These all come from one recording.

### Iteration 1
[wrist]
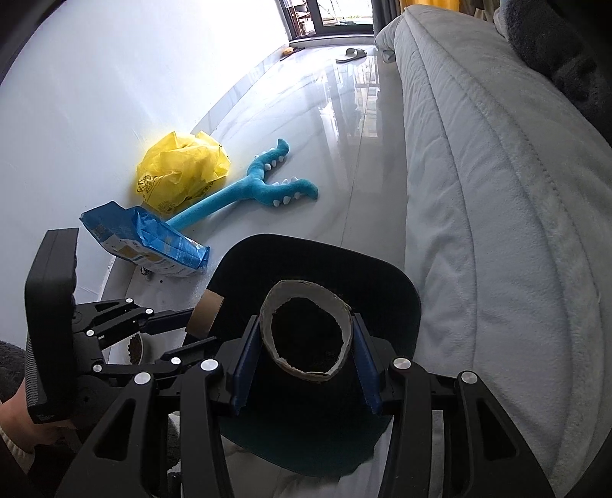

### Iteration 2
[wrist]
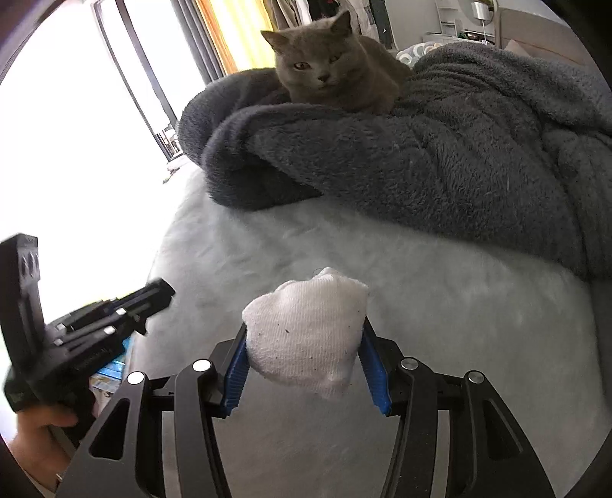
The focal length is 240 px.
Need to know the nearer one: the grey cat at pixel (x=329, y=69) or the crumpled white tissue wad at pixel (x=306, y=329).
the crumpled white tissue wad
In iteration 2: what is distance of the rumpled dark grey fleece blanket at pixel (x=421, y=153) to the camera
0.174m
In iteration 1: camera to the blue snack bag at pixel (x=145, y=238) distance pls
0.409m
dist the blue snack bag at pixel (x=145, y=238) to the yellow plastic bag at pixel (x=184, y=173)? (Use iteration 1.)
0.330m
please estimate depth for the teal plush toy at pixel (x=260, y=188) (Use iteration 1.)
0.627m
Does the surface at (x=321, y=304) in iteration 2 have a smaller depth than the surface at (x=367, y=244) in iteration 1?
yes
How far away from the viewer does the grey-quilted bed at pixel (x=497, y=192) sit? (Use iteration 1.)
0.090m
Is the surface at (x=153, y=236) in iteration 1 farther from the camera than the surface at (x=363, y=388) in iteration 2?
yes
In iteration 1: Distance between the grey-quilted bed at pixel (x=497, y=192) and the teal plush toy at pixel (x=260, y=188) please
0.604m
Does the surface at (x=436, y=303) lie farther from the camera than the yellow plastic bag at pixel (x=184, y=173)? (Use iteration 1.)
no
